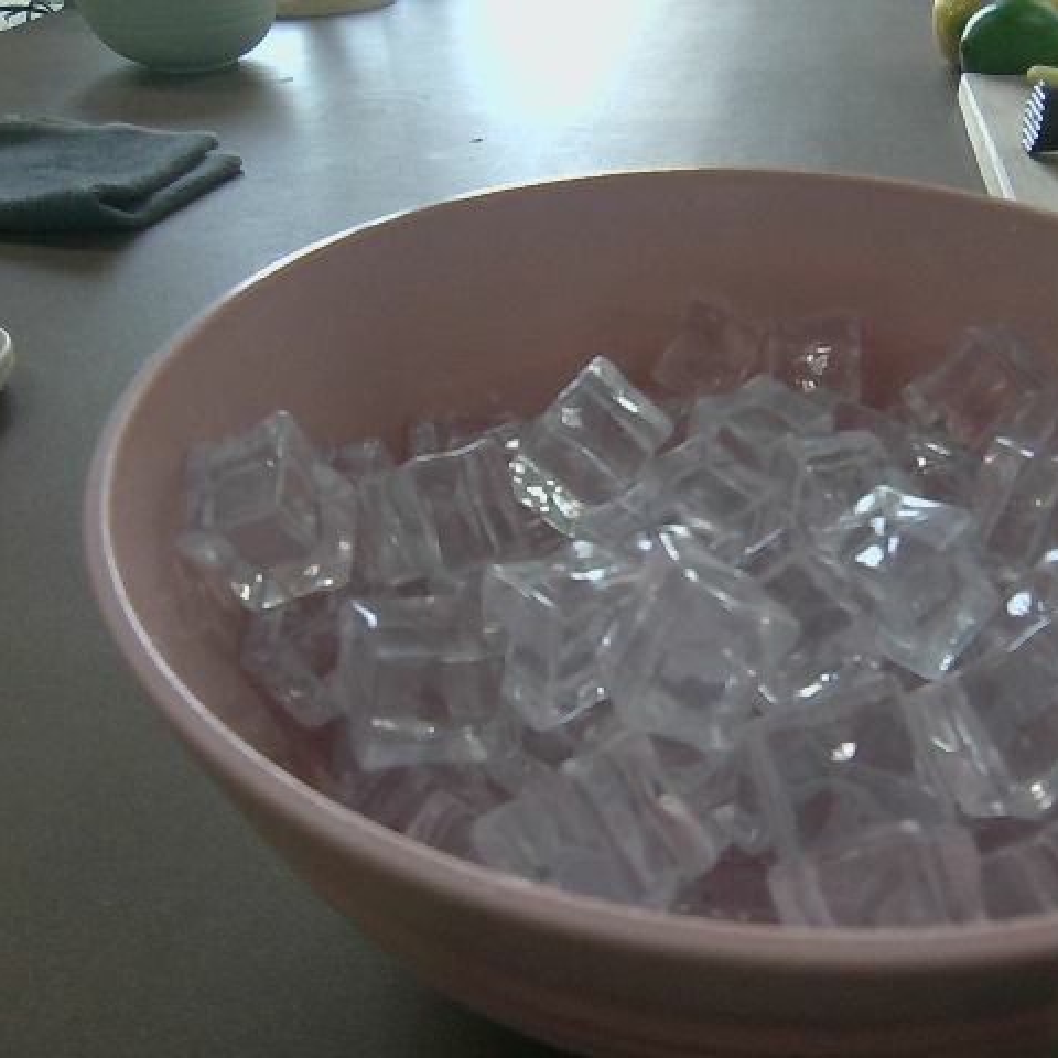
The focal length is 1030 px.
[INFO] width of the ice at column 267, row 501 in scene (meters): 0.033
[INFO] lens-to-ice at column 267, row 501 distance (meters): 0.176
